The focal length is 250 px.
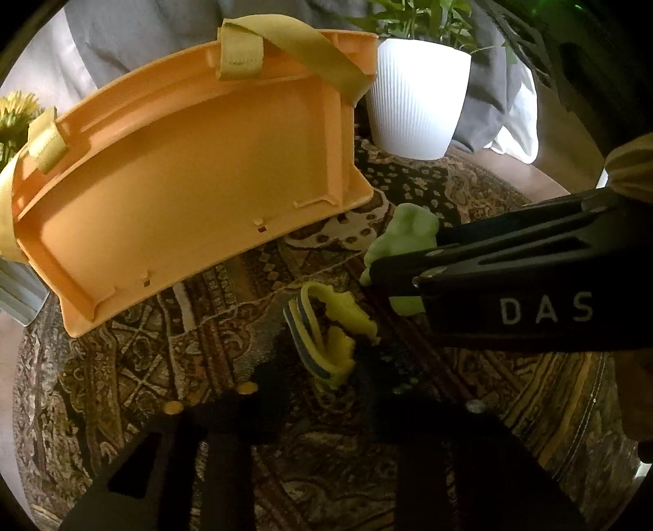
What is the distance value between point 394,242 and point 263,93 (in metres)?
0.110

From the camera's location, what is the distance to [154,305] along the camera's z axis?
5.97 inches

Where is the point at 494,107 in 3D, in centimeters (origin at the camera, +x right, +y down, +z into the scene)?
(26.4, -26.4, 25.4)

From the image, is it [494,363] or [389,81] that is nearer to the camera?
[494,363]

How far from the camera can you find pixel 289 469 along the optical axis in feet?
0.296

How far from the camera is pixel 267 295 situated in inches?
6.11

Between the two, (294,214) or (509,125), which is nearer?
(294,214)

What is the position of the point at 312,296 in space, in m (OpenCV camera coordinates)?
(-0.006, 0.010, 0.130)

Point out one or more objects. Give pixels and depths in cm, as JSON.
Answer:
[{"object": "patterned rug", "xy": [163, 360], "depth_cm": 12.7}]

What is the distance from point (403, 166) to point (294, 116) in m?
0.176

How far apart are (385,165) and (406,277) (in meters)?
0.211

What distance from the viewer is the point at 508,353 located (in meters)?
0.118

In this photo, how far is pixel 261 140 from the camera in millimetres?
131

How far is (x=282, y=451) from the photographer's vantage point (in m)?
0.096

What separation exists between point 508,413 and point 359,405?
8.6 centimetres

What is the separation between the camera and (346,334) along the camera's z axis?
0.409 ft

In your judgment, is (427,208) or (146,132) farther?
(427,208)

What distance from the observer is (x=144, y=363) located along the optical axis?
0.408ft
